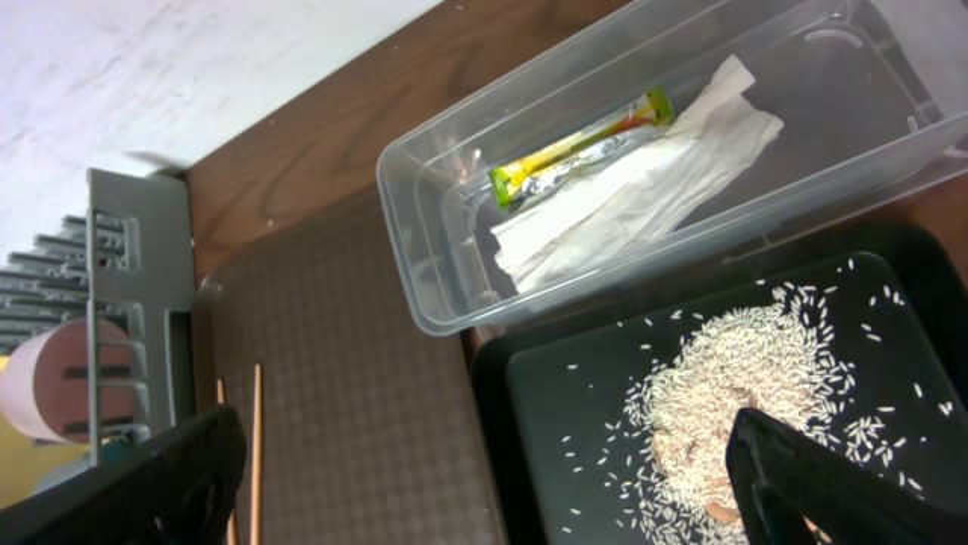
Right now, the black tray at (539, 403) is 27 cm from the gripper tips.
